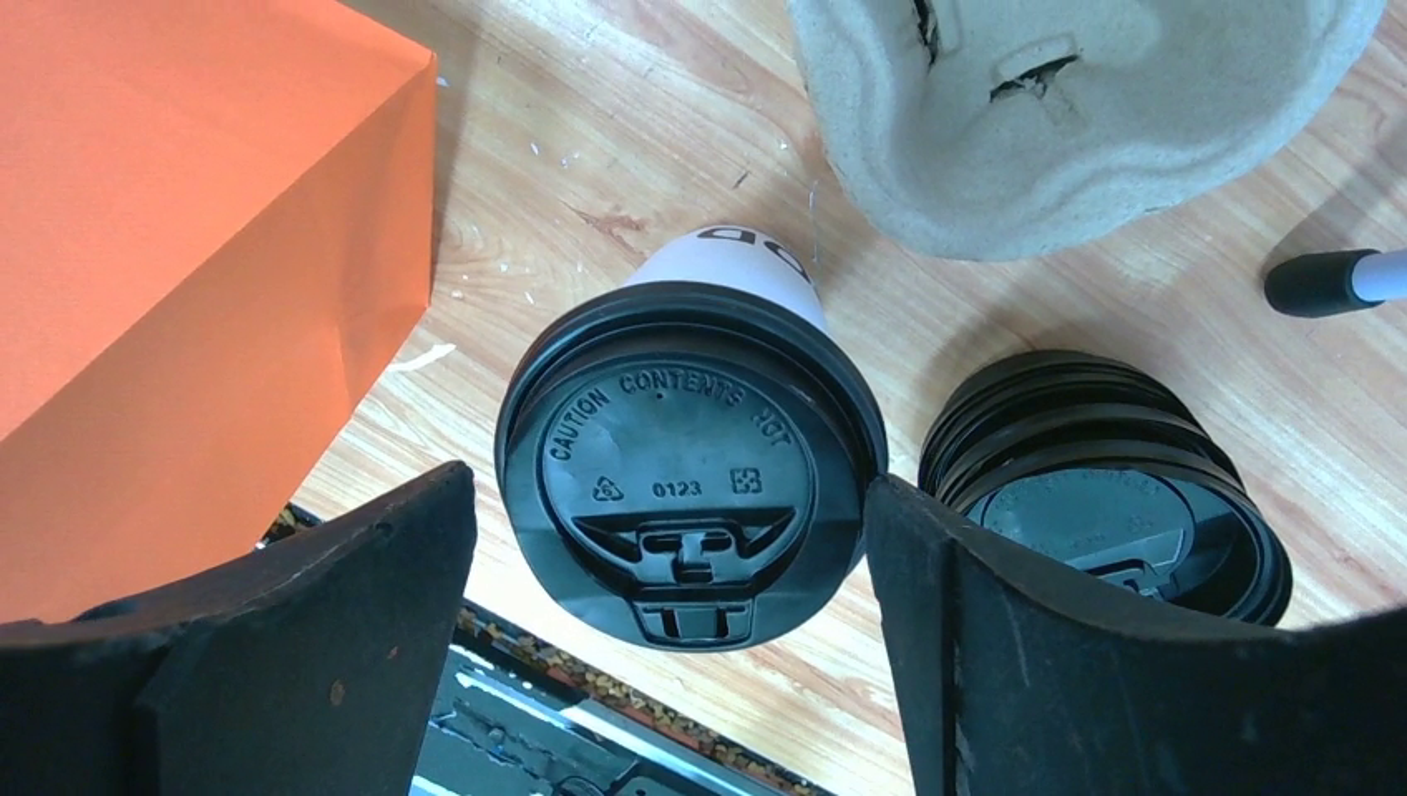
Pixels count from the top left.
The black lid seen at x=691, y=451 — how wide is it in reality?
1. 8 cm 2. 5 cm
1
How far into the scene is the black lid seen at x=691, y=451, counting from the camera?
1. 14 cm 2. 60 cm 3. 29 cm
1
